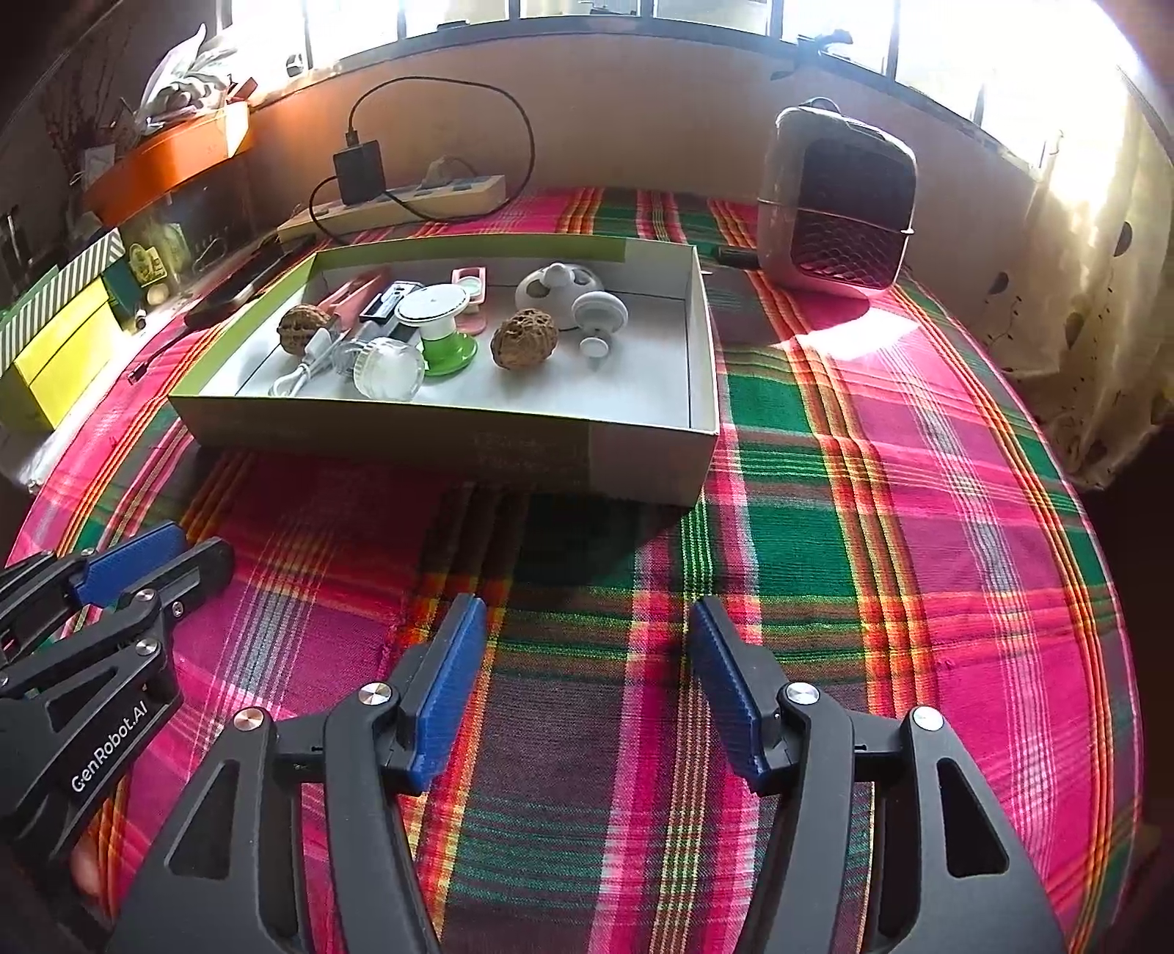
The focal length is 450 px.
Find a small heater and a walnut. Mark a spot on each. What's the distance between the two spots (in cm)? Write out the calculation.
Small heater: pixel (837, 194), depth ≈ 20.0 cm
Walnut: pixel (523, 343), depth ≈ 17.6 cm
Difference in the image plane ≈ 21.8 cm
Depth difference = 20.0 − 17.6 = 2.4 cm
Distance = √(difference in the image plane² + depth difference²) = √(21.8² + 2.4²) = 21.9 cm
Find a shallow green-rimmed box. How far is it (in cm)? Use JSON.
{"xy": [625, 425], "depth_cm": 12.6}
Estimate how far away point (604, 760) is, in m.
0.101
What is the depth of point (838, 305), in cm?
25.8
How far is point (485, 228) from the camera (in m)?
0.328
